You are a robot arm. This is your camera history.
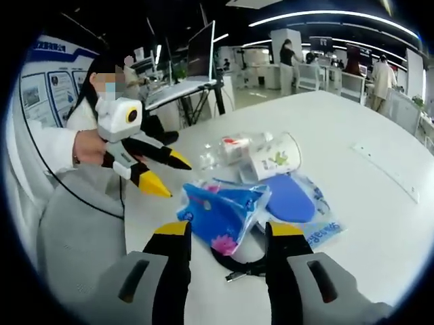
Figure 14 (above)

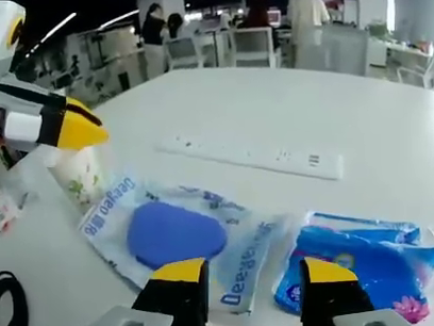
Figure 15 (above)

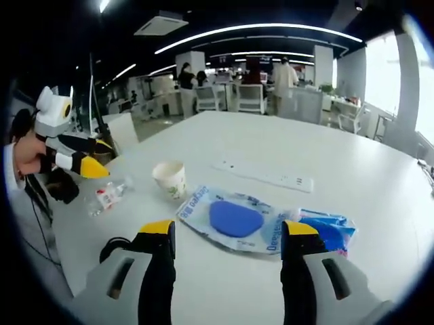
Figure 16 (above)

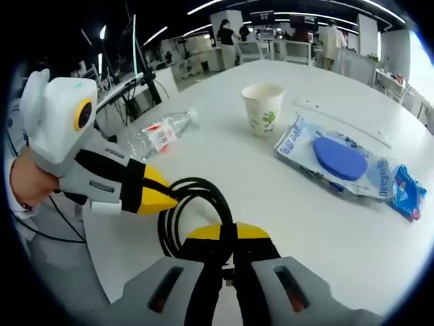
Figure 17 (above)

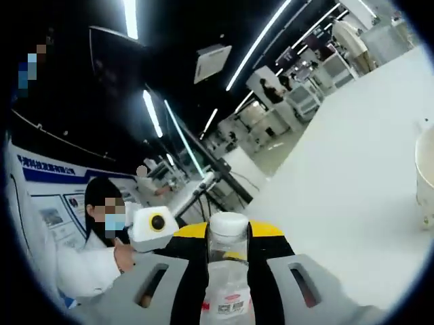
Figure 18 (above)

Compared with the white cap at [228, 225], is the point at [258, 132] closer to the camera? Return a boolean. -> false
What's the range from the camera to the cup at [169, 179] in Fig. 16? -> Approximately 0.270 m.
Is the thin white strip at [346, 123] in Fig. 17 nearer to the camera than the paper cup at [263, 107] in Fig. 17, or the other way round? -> That would be the paper cup.
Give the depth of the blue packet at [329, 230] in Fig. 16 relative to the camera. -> It's about 0.187 m away.
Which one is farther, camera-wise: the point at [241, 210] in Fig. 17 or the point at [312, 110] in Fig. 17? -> It's the point at [312, 110] in Fig. 17.
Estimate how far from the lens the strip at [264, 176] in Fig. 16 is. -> Close to 0.375 m.
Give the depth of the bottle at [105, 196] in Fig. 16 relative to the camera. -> Maybe 0.265 m.
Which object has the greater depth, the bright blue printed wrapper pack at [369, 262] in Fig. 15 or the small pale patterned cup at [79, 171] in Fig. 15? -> The small pale patterned cup, it's more distant.
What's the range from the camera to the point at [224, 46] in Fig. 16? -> Depth: 4.465 m.
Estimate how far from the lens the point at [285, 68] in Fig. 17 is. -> 0.585 m or so.
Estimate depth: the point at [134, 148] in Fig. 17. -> It's about 0.243 m away.
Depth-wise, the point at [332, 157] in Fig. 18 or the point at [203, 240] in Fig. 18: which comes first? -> Going with the point at [203, 240] in Fig. 18.
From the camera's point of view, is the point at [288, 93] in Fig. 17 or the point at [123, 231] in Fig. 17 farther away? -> The point at [288, 93] in Fig. 17 is farther.
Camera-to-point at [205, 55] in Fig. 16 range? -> That's 4.979 m.
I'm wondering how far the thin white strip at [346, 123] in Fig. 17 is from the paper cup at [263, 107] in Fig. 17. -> Straight line: 0.230 m.
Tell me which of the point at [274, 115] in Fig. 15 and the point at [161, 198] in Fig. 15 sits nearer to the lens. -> The closer one is the point at [161, 198] in Fig. 15.
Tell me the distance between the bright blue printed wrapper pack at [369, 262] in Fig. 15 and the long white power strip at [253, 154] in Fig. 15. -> 0.215 m or so.
